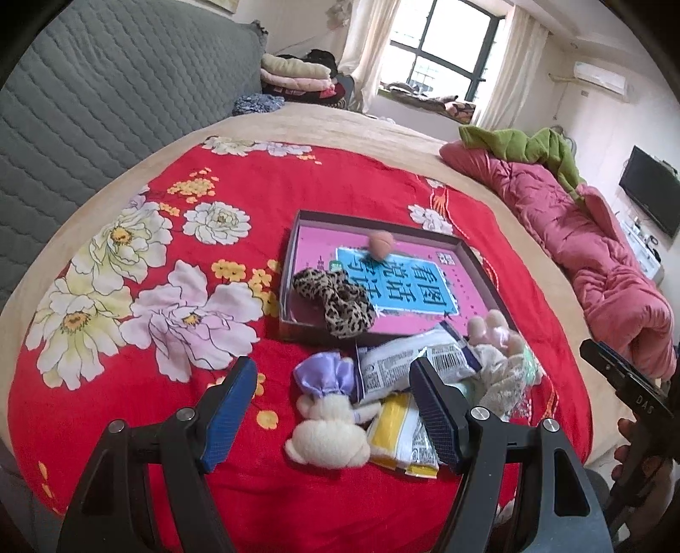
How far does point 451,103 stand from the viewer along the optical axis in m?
2.132

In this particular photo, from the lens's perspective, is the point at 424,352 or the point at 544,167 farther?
the point at 544,167

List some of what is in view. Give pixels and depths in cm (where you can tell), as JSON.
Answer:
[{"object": "peach sponge", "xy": [381, 246], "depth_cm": 37.6}, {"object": "grey quilted headboard", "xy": [94, 98]}, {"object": "purple bow", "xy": [326, 376], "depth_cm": 20.4}, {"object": "leopard scrunchie", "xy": [336, 296], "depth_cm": 24.6}, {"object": "shallow pink-lined box", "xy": [455, 278], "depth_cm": 39.3}]

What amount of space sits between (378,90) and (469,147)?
1945mm

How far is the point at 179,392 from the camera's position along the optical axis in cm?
18.8

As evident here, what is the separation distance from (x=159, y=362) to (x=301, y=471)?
16.0 centimetres

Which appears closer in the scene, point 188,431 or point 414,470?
point 188,431

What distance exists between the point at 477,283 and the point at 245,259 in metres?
0.351

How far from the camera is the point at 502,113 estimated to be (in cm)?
202.2

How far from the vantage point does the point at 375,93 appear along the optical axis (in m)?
1.996

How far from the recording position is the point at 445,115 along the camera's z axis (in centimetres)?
225.7

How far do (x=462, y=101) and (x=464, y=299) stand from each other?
307.6cm

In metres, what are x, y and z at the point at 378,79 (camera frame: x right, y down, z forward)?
(0.418, -2.053, 1.905)

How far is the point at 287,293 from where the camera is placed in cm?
28.5

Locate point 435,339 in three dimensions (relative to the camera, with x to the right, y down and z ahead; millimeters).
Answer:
(87, 42, 215)

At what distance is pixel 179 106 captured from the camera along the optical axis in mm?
574

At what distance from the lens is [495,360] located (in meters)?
0.206

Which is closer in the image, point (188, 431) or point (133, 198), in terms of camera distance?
point (188, 431)
